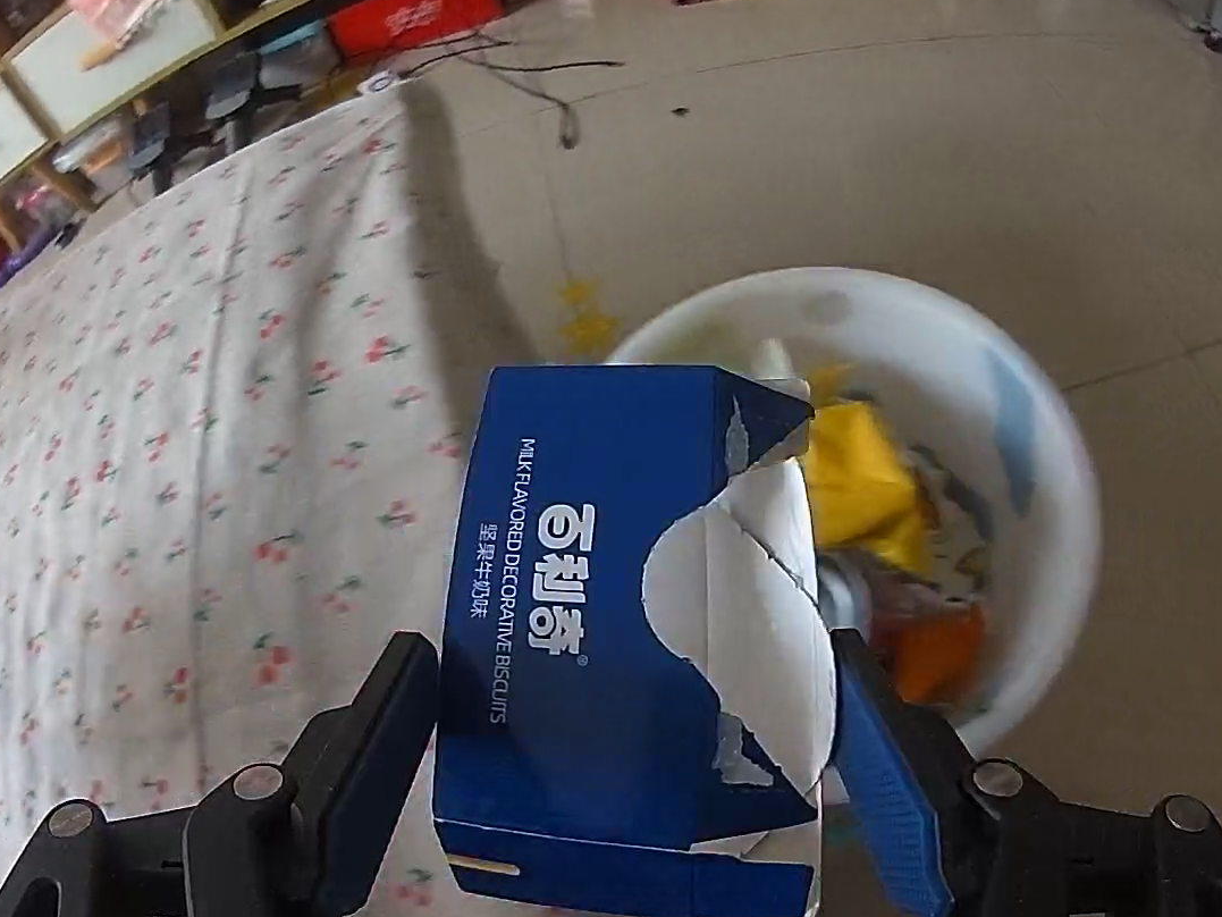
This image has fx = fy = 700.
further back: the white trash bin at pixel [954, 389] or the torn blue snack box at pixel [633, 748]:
the white trash bin
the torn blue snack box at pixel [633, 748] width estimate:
6.4 centimeters
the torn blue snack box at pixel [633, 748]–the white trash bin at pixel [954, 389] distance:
21.6 centimeters
